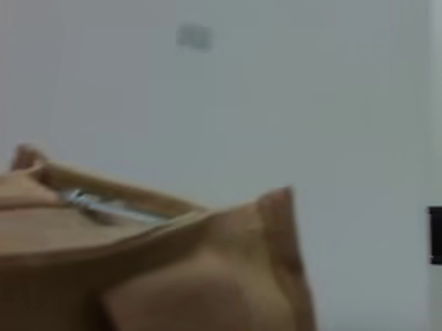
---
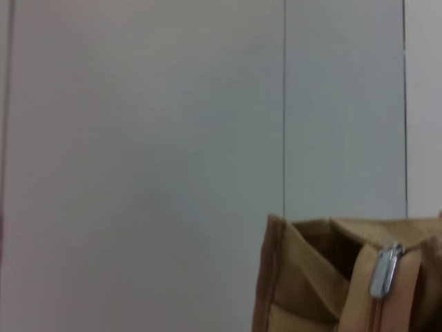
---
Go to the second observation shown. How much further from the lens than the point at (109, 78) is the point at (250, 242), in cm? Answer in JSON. {"estimate_cm": 12.9}
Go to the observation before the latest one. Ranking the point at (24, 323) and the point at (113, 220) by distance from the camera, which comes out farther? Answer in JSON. {"estimate": "point at (113, 220)"}
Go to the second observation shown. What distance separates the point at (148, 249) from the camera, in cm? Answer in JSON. {"estimate_cm": 47.4}
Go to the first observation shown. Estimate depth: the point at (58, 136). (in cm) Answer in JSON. {"estimate_cm": 89.6}
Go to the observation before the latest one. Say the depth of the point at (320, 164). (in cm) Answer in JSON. {"estimate_cm": 84.8}
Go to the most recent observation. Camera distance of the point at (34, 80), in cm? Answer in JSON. {"estimate_cm": 40.3}
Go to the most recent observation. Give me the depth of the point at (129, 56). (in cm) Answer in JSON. {"estimate_cm": 46.5}
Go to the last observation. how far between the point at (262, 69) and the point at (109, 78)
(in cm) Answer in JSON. {"estimate_cm": 23.9}
